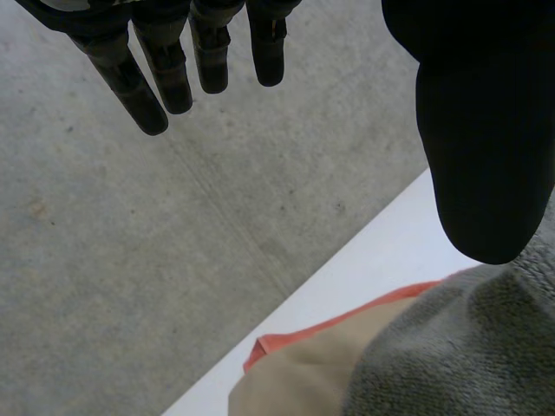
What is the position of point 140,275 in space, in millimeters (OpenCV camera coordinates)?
(-244, 114, 599)

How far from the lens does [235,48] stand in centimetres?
68.7

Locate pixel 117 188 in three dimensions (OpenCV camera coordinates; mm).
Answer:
(-281, -39, 593)

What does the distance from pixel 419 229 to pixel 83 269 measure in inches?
22.88

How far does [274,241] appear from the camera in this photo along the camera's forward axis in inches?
27.43

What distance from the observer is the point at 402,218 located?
2.252 feet

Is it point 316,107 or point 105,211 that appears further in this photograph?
point 316,107

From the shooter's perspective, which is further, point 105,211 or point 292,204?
point 292,204

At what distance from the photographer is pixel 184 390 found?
615 mm

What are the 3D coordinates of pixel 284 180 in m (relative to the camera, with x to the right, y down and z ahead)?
(0.014, -0.063, 0.712)

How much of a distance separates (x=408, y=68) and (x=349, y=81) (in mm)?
192

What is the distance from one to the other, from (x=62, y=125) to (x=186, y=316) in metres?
0.40

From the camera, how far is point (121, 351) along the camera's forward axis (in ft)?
1.91

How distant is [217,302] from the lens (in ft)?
2.12

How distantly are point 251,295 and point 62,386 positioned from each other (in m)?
0.34

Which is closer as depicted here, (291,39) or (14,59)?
(14,59)

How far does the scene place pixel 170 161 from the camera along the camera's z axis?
2.062ft

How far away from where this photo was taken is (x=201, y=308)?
2.085 feet

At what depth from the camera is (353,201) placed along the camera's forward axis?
77.2 centimetres

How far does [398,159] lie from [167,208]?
550 millimetres

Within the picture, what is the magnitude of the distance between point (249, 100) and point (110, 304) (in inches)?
18.23
